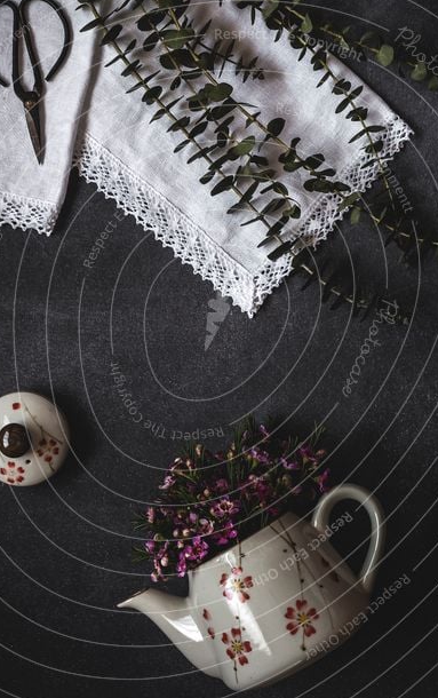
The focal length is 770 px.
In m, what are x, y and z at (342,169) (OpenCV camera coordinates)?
(0.14, -0.20, 0.84)

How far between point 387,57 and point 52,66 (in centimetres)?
36

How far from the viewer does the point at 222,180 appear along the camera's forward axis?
806 millimetres

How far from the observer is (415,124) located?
857 mm

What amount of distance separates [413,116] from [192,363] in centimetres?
37

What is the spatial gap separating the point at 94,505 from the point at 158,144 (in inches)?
16.1

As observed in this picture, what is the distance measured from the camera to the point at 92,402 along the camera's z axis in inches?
34.4

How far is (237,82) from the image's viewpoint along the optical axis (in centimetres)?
83

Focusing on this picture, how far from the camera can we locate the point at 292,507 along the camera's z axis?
2.74 ft

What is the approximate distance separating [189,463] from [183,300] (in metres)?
0.19

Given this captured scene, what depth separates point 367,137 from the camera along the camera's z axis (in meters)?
0.84

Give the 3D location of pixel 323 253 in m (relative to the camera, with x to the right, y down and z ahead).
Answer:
(0.12, -0.11, 0.86)

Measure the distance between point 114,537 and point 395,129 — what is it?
56 cm

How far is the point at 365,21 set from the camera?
0.86m

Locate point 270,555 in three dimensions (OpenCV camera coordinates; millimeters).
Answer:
(48, 192, 712)

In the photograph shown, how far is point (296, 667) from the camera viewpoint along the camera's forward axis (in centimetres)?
73

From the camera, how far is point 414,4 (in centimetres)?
85

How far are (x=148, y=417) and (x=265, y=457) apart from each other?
157 mm
